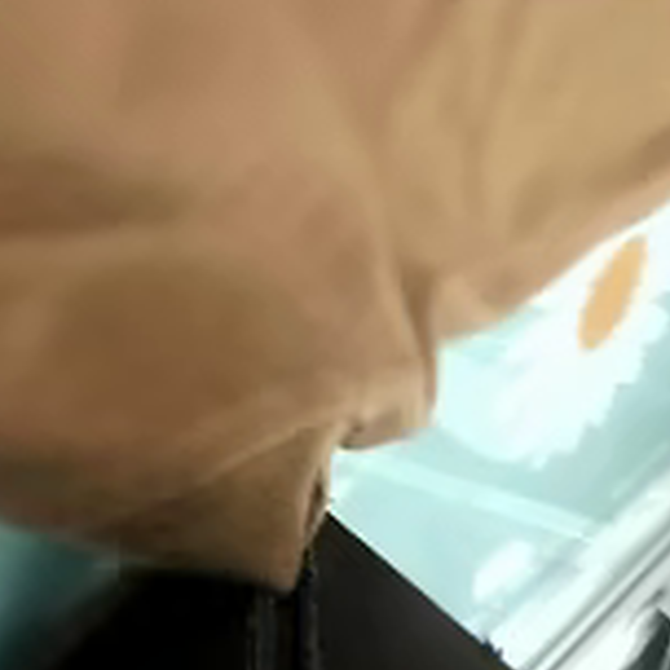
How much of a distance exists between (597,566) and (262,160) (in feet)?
1.071

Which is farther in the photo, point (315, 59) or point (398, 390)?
point (398, 390)

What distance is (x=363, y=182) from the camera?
0.690 ft

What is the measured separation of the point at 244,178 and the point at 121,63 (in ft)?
0.113

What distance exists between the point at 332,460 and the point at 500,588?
0.500 feet

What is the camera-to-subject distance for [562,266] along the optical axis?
0.286m

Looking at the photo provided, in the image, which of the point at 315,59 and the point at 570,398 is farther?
the point at 570,398

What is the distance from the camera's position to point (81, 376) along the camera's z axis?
0.173 meters

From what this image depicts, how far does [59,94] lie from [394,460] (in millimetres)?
152

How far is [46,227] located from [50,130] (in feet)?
0.053

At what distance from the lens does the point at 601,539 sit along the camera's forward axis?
447mm

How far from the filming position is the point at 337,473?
256 mm

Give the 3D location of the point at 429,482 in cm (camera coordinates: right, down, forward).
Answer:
(2.7, 4.2, 29.8)

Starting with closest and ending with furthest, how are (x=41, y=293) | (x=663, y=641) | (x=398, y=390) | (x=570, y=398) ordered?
(x=41, y=293) → (x=398, y=390) → (x=570, y=398) → (x=663, y=641)

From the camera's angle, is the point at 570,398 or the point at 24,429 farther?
the point at 570,398

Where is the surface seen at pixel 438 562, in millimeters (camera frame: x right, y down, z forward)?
(32, 70, 326)

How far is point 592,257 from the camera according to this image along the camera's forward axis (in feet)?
1.045

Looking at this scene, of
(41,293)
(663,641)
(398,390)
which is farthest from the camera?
(663,641)

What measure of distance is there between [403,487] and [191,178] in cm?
13.6

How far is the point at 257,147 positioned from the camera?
0.184m

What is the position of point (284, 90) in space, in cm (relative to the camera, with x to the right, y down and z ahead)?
(-0.9, -4.2, 18.3)

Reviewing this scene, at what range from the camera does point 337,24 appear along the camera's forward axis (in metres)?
0.188

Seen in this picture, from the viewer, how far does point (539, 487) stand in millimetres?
366
